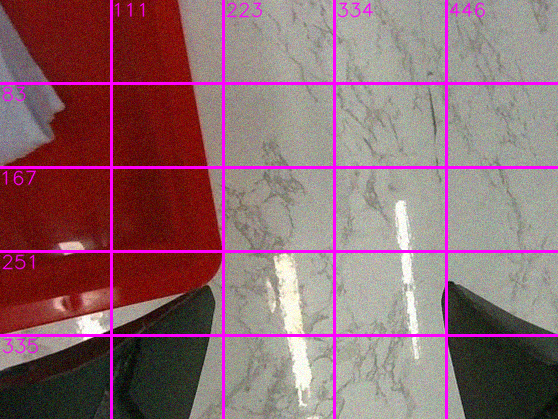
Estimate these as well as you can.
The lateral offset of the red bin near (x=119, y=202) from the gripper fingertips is 5.4 inches to the left.
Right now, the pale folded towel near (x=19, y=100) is 7.2 inches from the gripper tips.
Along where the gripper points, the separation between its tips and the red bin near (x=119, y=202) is 4.2 inches.
